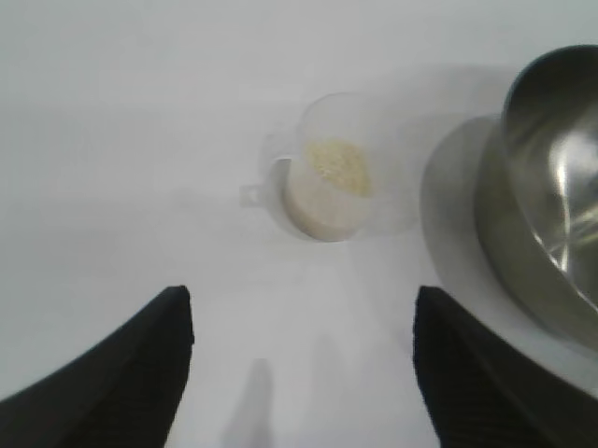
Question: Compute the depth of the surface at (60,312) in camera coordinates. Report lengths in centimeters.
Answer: The depth of the surface at (60,312) is 26.5 cm.

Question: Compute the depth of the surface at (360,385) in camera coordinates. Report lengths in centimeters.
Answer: The depth of the surface at (360,385) is 28.4 cm.

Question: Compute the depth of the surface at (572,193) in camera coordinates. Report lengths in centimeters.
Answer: The depth of the surface at (572,193) is 37.7 cm.

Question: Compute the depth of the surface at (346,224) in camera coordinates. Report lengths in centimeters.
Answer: The depth of the surface at (346,224) is 31.0 cm.

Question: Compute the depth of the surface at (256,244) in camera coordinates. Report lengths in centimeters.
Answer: The depth of the surface at (256,244) is 30.9 cm.

